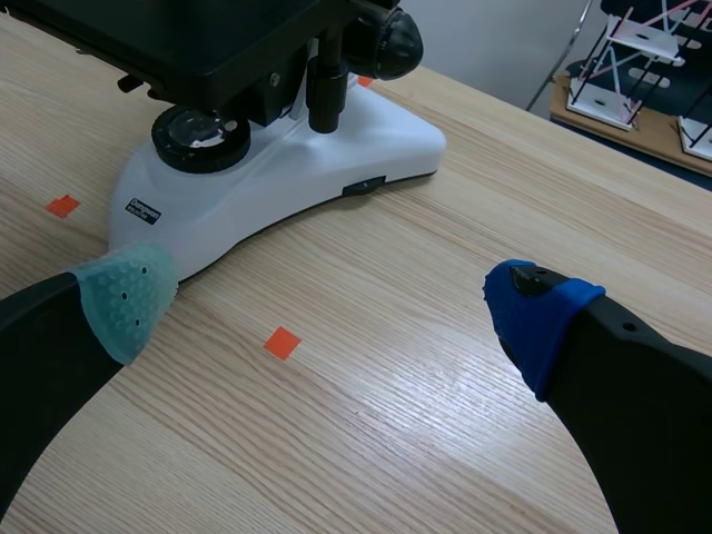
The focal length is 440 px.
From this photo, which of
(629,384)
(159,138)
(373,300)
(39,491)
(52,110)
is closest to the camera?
(629,384)

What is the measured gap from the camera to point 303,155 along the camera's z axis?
331 millimetres

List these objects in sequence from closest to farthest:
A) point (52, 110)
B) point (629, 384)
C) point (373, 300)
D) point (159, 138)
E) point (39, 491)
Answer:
point (629, 384), point (39, 491), point (159, 138), point (373, 300), point (52, 110)

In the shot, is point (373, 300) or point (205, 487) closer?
point (205, 487)

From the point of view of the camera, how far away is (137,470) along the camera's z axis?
25.2 centimetres

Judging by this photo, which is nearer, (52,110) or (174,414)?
(174,414)

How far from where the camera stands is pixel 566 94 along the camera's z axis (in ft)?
3.391

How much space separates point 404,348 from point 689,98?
1.131m

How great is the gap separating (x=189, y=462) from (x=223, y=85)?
0.699ft

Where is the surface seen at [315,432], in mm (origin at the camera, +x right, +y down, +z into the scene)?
(-31, 107, 278)

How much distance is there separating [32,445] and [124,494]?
204 mm

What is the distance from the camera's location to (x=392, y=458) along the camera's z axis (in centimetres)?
27.5

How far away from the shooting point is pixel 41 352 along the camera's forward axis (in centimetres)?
7.9

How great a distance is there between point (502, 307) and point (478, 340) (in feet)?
0.757

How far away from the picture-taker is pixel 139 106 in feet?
1.393

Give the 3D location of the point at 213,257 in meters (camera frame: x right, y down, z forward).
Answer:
(-0.108, -0.005, 0.314)

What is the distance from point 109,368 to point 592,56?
1.196 m

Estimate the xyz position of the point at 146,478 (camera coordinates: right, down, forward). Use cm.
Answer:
(-12.6, 12.5, 25.0)

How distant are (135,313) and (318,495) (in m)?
0.203

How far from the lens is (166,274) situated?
0.111 meters

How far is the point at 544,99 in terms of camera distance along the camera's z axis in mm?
1331

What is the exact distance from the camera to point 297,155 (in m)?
0.328

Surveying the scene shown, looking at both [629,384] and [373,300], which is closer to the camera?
[629,384]
